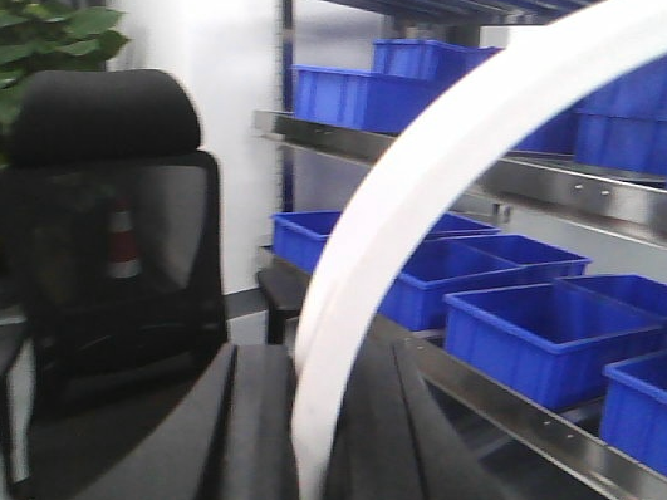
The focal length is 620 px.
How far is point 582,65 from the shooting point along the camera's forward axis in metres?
0.084

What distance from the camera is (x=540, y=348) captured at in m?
1.133

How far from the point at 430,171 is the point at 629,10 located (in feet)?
0.116

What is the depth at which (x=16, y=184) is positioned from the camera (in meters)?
1.326

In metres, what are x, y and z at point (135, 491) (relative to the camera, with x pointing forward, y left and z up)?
(0.071, 0.022, -0.027)

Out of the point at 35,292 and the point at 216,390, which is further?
the point at 35,292

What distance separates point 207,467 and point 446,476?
1.12 inches

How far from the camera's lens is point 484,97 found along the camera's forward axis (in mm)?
85

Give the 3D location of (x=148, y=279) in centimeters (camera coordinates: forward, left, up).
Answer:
(150.7, 45.1, -7.2)

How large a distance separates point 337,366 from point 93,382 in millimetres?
1571

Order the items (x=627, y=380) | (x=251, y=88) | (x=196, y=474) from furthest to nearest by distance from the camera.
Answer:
(x=251, y=88) > (x=627, y=380) > (x=196, y=474)

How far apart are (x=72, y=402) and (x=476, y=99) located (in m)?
1.564

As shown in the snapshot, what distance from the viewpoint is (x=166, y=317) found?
153.8 centimetres

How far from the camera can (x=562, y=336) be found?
147.1 centimetres

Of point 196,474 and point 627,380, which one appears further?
point 627,380

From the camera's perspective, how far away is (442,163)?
0.085 metres

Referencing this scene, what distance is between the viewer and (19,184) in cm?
132.9
